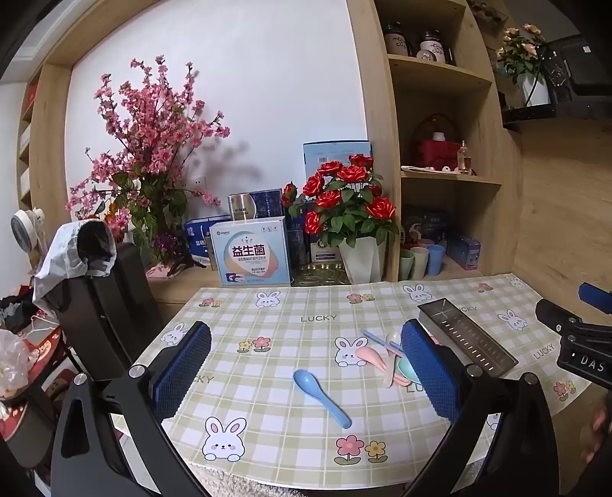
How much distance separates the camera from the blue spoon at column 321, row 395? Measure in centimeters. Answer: Approx. 35.2 centimetres.
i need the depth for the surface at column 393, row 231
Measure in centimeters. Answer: Approx. 63.2 centimetres.
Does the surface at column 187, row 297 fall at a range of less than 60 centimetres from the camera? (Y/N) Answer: N.
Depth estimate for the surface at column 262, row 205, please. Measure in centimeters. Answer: Approx. 87.5 centimetres.
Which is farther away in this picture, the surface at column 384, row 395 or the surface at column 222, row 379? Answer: The surface at column 222, row 379.
